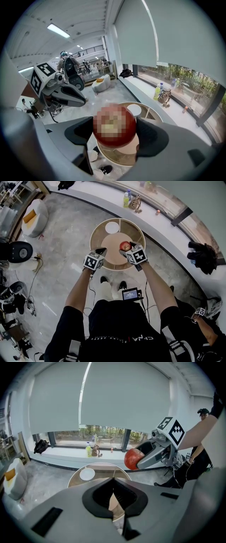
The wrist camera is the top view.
From the viewpoint of this photo, the apple at x=113, y=125 is 2.4 inches away.
How much farther pixel x=83, y=114 is than the plate at x=134, y=110 from the camera: 27.0 inches.
The image puts pixel x=136, y=97 at a depth of 50.6 inches.
Out of pixel x=121, y=62 and pixel x=131, y=129, closest to the camera is pixel x=131, y=129.
A straight line from the apple at x=113, y=125 to the plate at x=134, y=110 would be 21.3 inches long.
From where the picture was taken, pixel x=127, y=73 is about 66.5 inches away.
